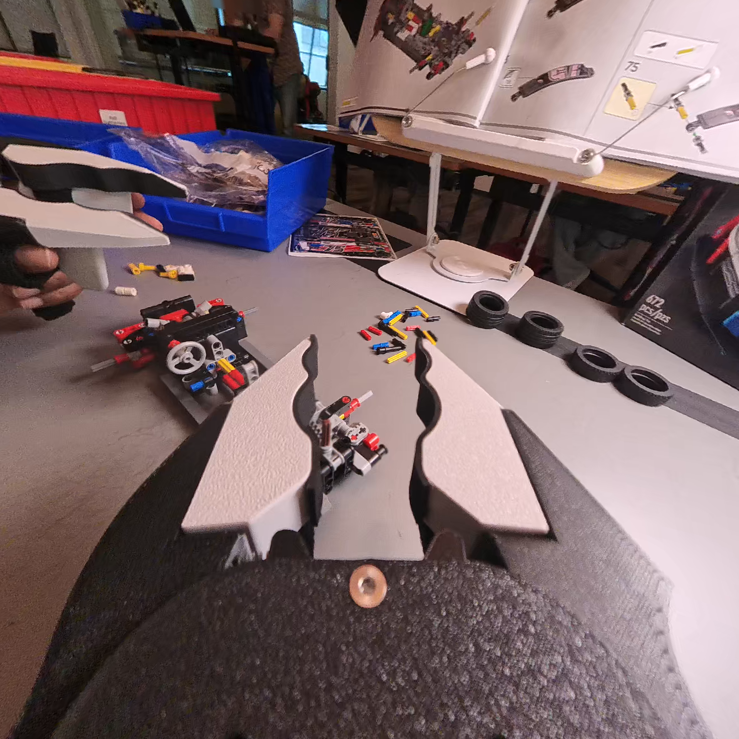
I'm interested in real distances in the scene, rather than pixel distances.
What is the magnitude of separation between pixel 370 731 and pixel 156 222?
0.371 metres

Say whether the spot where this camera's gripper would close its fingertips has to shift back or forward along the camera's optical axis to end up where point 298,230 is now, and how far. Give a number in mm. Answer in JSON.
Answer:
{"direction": "forward", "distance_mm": 367}

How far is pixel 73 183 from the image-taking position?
0.694 ft

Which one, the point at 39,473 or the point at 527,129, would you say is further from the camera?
the point at 527,129

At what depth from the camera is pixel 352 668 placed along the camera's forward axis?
0.041m

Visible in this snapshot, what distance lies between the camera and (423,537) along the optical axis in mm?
177

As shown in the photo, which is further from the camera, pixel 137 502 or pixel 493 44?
pixel 493 44

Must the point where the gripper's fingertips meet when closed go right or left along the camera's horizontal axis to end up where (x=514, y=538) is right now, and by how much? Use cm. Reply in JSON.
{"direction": "right", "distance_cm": 2.8}

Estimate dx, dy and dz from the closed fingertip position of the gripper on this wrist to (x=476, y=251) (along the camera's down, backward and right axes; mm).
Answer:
(-184, -369, 180)

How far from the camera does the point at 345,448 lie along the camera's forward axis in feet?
0.589

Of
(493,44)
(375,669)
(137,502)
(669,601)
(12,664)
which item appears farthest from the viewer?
(493,44)

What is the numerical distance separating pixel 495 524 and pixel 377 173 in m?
2.438

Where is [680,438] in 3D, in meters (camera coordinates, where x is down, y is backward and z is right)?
(0.057, -0.257, 0.258)

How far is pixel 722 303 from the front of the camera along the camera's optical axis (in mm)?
312

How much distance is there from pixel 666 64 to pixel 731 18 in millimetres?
40

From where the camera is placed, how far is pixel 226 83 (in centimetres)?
348.5

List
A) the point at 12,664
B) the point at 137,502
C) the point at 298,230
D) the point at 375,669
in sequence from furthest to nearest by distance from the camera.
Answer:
1. the point at 298,230
2. the point at 12,664
3. the point at 137,502
4. the point at 375,669

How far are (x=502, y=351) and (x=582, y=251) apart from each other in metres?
1.870

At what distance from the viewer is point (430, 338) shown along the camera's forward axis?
32.1cm

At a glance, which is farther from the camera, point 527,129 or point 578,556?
point 527,129

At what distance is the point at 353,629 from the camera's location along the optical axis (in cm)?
4.5

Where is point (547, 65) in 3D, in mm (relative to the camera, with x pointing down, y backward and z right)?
(-280, -286, 164)

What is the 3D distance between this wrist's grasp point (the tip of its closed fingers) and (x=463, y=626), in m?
0.120

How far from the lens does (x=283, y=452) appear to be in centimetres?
7.8

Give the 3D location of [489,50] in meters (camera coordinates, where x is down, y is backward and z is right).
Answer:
(-0.303, -0.294, 0.113)

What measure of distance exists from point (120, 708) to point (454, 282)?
1.469 feet

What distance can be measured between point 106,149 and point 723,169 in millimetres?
655
